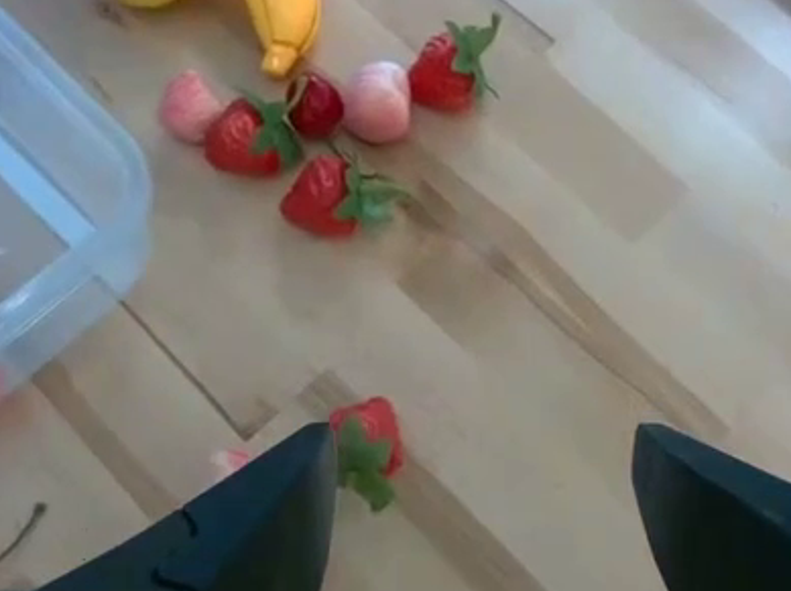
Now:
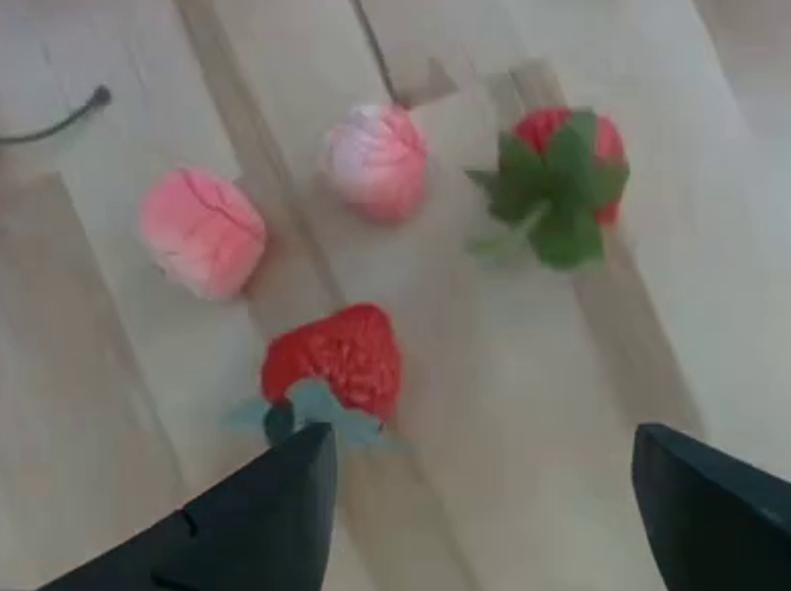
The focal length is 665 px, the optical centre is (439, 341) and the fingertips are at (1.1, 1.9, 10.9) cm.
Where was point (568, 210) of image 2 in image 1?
[368, 473]
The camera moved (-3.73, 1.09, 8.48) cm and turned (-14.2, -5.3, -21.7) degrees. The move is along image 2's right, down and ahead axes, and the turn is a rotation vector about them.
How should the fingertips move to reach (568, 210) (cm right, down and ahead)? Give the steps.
In image 1: (368, 473)
Lens distortion: small
Without the rotation = (368, 473) rotated by (14.2, 5.3, 21.7) degrees = (417, 287)
Parallax in x = 417 - 568 = -151 px
Pixels from centre = 417 - 439 = -22 px
Depth = (focal length · move right - pixels from centre · move ahead) / parallax = (665 · (-3.73) - (-22) · 8.48) / (-151) = (-2480.45 - (-186.56)) / (-151) = -2293.89 / (-151) = 15.2 cm
Right of the camera = (x - centre x) · depth / focal length = (568 - 439) · 15.2 / 665 = 2.9 cm
Down from the camera = (y - centre y) · depth / focal length = (210 - 341) · 15.2 / 665 = -3.0 cm
Offset = (right, down, depth) - fingertips = (2.9, -3.0, 15.2) - (1.1, 1.9, 10.9) = (1.8, -4.9, 4.3) cm
Would closing now pinch that exact spot? no
